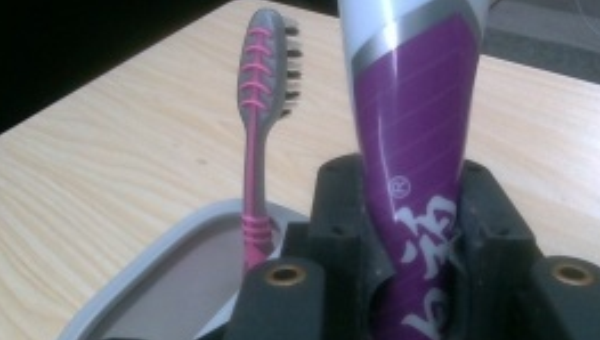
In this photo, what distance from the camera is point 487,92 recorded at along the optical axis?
34.8cm

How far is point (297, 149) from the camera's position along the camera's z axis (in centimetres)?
34.7

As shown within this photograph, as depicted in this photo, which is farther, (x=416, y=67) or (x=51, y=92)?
(x=51, y=92)

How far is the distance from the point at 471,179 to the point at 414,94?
0.069 ft

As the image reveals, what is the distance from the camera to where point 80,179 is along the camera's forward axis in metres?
0.373

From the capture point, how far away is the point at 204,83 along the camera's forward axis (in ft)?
1.428

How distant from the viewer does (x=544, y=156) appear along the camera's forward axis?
0.963 feet

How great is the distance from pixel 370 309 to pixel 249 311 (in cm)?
2.7

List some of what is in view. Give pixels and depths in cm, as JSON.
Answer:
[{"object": "grey holder", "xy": [156, 277], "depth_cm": 15.0}]

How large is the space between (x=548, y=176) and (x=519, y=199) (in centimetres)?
2.6

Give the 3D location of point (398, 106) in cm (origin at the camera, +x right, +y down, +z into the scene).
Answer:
(1.7, -1.1, 8.2)

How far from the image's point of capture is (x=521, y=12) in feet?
5.169

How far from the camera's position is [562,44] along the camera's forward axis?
4.605ft

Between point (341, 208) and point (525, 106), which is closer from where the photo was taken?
point (341, 208)

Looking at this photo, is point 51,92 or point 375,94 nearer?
point 375,94

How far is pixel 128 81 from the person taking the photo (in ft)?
1.519

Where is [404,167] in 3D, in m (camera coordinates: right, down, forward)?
(0.018, 0.000, 0.083)

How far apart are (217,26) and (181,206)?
24.5 cm
